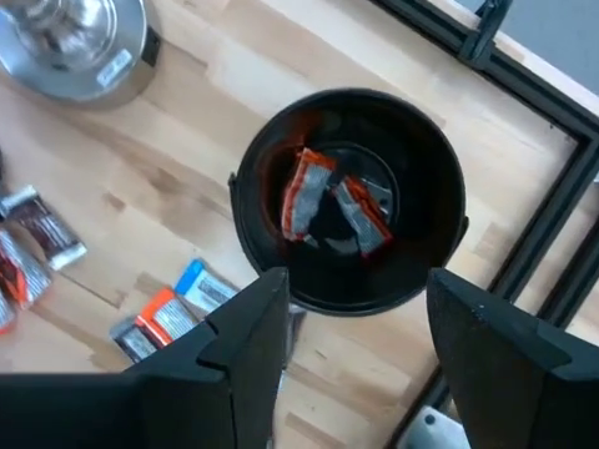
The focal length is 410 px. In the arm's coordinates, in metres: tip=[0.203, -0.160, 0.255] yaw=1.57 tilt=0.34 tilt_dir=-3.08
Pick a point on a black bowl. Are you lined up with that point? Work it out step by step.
Black bowl: at (355, 124)
Going straight down, the gripper lands at: (348, 237)
Offset right in the picture ≈ 0.003 m
Offset up in the picture ≈ 0.094 m
Picture right, in the arm's axes = (cos(yaw), sin(yaw)) = (cos(1.57), sin(1.57)) = (0.001, 1.000)
Picture up, in the arm's axes = (-sin(yaw), cos(yaw)) = (-1.000, 0.001)
Move = offset right · picture right + offset up · picture up = 0.003 · (0.001, 1.000) + 0.094 · (-1.000, 0.001) = (-0.094, 0.003) m
Goal = tip + move = (0.203, -0.160) + (-0.094, 0.003) = (0.109, -0.157) m
Length of the move = √((-0.094)² + 0.003²) = 0.094 m
Lined up (within 0.02 m)? 0.094 ≥ 0.02, so no
